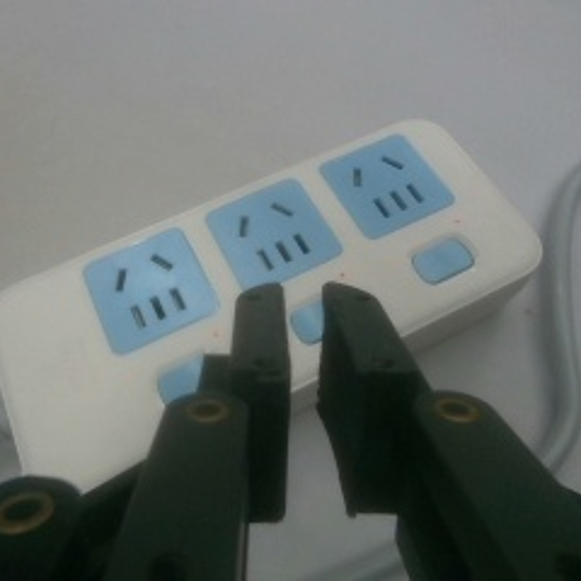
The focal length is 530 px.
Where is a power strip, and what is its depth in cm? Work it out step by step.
Location: (386, 219)
Edge pixels: (8, 408), (503, 199)
Size in the image = √((503 - 8)² + (408 - 199)²) = 537 px
True size ≈ 16.3 cm
Depth = focal length · true size / size in the image = 530 · 16.3 / 537 = 16.1 cm
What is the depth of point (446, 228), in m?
0.166
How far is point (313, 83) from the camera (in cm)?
23.7
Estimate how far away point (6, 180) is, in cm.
21.8
